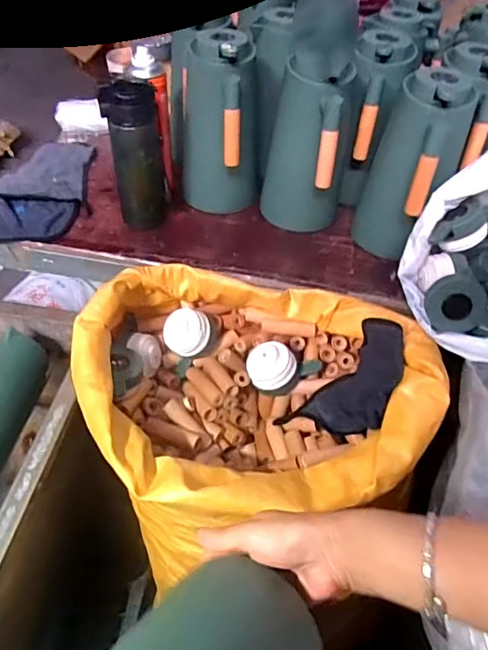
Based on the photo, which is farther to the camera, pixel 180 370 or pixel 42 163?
pixel 42 163

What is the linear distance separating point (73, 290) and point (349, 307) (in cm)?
82.8

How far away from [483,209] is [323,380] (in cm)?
32.3

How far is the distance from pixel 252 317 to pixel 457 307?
0.29m

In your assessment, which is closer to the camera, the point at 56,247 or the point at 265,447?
the point at 265,447

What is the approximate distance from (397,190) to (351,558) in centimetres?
53.9

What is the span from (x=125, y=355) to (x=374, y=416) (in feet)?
1.14

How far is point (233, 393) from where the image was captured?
69.6 cm

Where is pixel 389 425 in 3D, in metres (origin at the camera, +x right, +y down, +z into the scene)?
(0.176, 0.121, 0.590)

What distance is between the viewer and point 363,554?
35.5 cm

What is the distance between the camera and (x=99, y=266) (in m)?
0.75

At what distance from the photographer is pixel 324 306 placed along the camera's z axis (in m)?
0.72

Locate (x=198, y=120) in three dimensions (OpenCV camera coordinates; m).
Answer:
(-0.070, -0.314, 0.750)

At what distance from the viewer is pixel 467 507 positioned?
0.54 meters

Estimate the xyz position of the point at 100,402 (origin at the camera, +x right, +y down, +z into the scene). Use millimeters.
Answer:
(-168, 91, 571)

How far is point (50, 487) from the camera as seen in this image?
0.92 meters

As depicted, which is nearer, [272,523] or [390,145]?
[272,523]

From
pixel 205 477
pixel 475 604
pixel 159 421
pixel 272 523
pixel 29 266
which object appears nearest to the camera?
pixel 475 604

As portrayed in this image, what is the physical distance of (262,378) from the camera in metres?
0.69

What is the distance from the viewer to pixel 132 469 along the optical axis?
527 mm

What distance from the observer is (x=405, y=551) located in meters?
0.34

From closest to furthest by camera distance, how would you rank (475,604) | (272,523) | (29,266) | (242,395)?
(475,604)
(272,523)
(242,395)
(29,266)

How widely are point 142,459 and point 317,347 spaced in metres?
0.32
